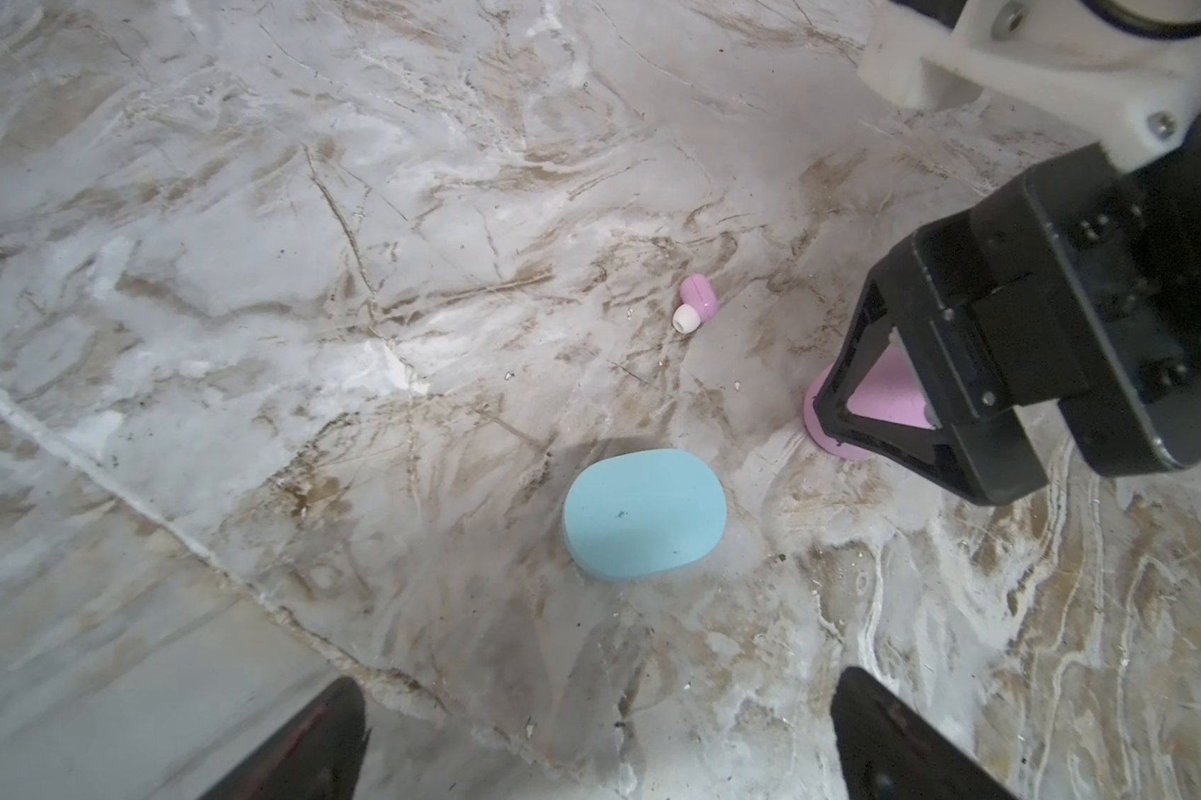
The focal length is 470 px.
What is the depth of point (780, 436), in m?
0.212
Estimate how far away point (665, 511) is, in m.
0.167
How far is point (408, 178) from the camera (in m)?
0.237
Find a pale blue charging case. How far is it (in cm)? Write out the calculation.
Location: (645, 507)
Opposite edges: (564, 531), (724, 495)
Apparent size = √((724 − 564)² + (531 − 495)²) = 164 px
Real size ≈ 5.9 cm
Distance = focal length × real size ÷ apparent size = 470 × 5.9 ÷ 164 = 16.9 cm
